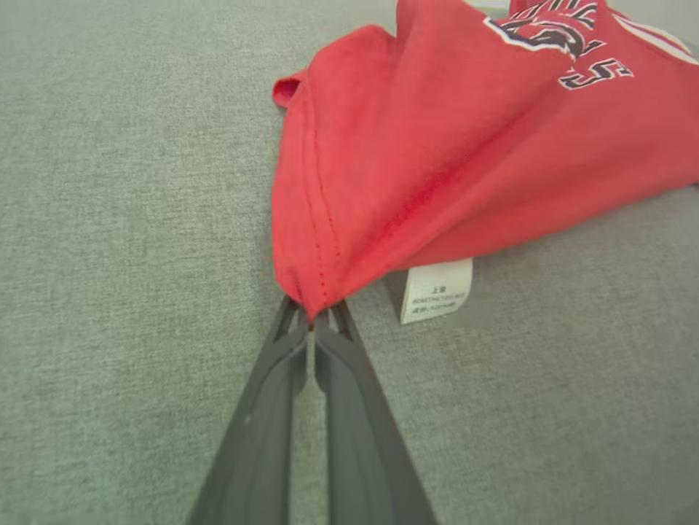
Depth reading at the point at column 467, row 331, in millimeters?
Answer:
144
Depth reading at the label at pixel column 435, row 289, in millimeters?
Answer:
139
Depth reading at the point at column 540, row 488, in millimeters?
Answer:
122
